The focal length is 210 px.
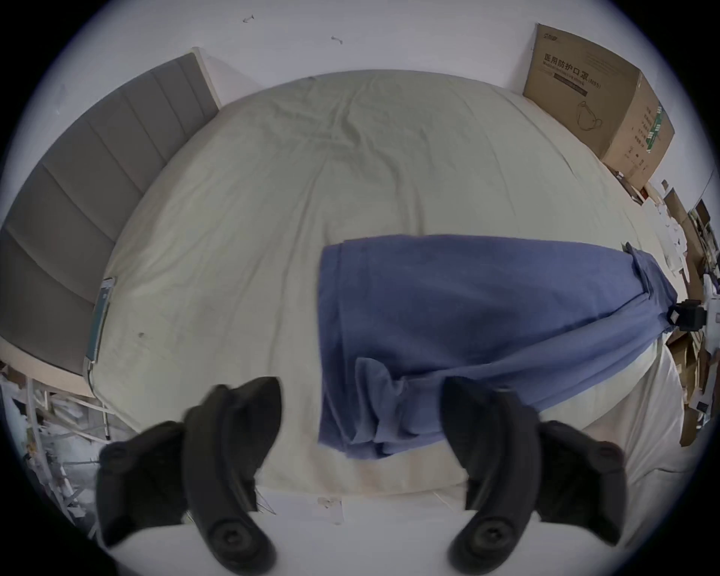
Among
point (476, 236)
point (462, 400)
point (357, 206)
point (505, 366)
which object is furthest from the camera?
point (357, 206)

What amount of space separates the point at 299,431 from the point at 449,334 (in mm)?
128

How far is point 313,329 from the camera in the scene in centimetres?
16.0

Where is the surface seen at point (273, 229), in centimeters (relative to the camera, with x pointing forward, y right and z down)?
(20.6, -9.0, -6.2)

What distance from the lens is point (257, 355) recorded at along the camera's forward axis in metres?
0.154

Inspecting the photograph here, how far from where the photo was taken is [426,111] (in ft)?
1.045

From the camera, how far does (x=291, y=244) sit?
19.5cm

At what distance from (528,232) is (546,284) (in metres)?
0.072

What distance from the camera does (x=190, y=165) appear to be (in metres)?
0.330

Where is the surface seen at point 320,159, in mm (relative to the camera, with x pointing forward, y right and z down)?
(253, -54, -177)

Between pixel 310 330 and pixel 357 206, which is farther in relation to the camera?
pixel 357 206

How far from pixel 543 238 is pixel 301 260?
267 millimetres

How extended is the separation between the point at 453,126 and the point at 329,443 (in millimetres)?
473

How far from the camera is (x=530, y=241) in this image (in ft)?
0.562

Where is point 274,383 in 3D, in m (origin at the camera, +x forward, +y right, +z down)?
(0.098, -0.044, 0.048)

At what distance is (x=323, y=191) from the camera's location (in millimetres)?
223

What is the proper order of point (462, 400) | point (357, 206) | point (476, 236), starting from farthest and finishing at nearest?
point (357, 206) → point (476, 236) → point (462, 400)

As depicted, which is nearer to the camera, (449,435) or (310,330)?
(449,435)

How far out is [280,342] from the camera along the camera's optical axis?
6.19 inches

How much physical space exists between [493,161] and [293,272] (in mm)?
319

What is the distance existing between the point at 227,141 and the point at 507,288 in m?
0.569

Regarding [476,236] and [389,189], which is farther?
[389,189]

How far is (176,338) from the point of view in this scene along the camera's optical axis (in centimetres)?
16.4
